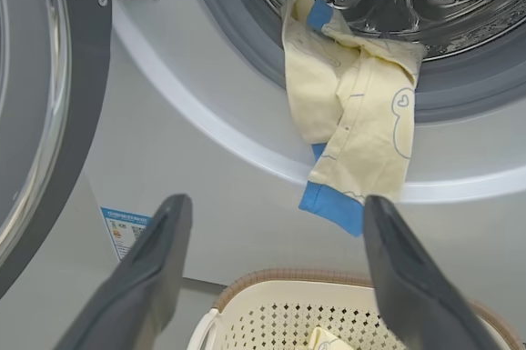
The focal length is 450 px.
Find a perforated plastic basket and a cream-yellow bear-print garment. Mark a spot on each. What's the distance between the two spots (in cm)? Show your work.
Perforated plastic basket: at (279, 302), depth ≈ 45.8 cm
Cream-yellow bear-print garment: at (352, 73), depth ≈ 36.1 cm
Difference across the image ≈ 22.7 cm
Depth difference = 45.8 − 36.1 = 9.7 cm
Distance = √(difference across the image² + depth difference²) = √(22.7² + 9.7²) = 24.7 cm
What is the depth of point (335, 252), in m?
0.477
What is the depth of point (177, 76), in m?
0.381
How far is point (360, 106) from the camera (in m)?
0.355
